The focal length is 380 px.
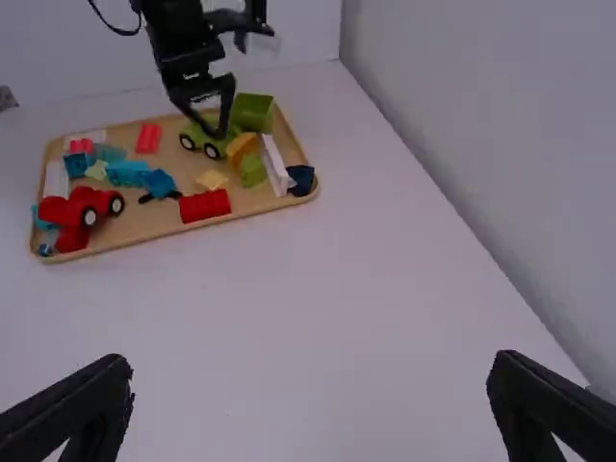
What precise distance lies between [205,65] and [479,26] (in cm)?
32.5

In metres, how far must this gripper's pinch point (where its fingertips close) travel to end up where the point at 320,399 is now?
0.292

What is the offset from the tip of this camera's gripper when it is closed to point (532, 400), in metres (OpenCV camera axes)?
(0.045, -0.001, -0.018)

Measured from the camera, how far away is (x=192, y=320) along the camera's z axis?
16.24 inches

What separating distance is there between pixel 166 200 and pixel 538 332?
19.27 inches

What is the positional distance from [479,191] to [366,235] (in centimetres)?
16.7

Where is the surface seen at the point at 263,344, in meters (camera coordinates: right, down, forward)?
(-0.048, 0.114, 0.395)

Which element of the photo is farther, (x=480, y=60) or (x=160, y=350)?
(x=480, y=60)

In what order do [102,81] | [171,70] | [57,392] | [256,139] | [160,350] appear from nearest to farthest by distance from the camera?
1. [57,392]
2. [171,70]
3. [160,350]
4. [256,139]
5. [102,81]

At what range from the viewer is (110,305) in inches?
16.59

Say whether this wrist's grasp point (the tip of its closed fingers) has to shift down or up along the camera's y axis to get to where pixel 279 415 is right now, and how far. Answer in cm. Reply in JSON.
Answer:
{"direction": "down", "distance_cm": 13.3}

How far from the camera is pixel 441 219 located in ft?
1.693

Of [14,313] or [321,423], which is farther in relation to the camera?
[14,313]

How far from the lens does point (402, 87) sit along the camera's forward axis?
2.082 feet

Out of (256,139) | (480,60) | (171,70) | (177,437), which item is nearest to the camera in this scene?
(177,437)

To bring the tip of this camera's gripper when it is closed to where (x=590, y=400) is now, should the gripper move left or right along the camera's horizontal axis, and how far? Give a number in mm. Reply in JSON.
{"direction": "right", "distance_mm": 49}

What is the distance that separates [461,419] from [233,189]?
396 mm

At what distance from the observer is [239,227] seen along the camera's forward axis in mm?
500

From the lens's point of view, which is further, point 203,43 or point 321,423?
point 203,43

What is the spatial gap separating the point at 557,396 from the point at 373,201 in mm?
475

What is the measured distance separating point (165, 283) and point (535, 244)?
0.434 meters

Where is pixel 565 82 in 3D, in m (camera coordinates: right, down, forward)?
(0.246, -0.147, 0.358)

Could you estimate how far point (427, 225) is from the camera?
507mm

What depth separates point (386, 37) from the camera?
65.0 cm

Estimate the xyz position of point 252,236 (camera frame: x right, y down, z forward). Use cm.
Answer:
(-7.3, 0.1, 49.0)

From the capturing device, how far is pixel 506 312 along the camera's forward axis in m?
0.425

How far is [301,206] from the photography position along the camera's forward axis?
0.526 metres
